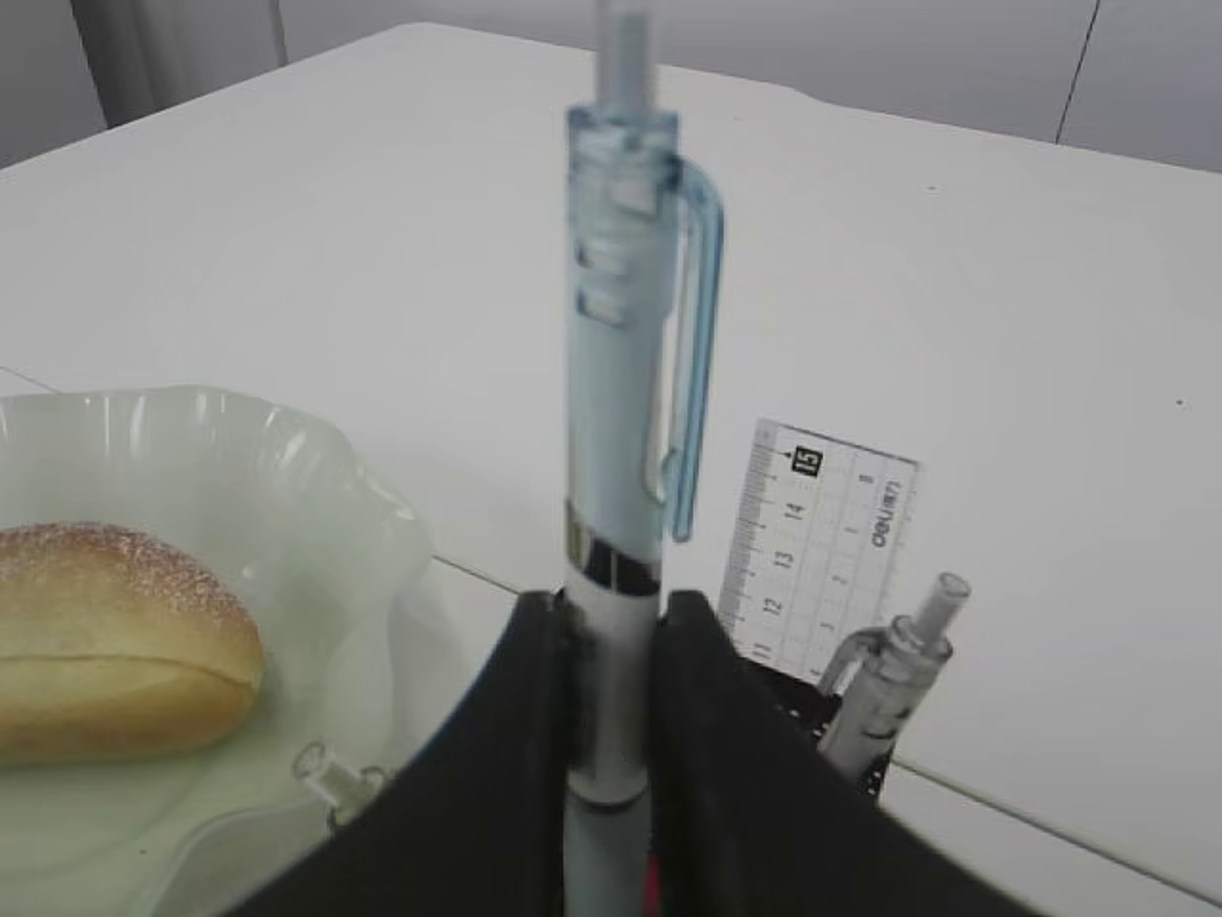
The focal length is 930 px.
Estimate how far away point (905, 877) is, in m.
0.06
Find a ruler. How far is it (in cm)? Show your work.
Location: (825, 501)
Endpoints: (734, 537), (888, 576)
Apparent size = √((888 − 734)² + (576 − 537)²) = 159 px
Physical size ≈ 2.8 cm
Depth = focal length × physical size ÷ apparent size = 930 × 2.8 ÷ 159 = 16.4 cm
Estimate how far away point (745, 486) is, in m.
0.17
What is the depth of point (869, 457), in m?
0.16
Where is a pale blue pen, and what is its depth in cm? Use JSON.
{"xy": [634, 195], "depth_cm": 8.7}
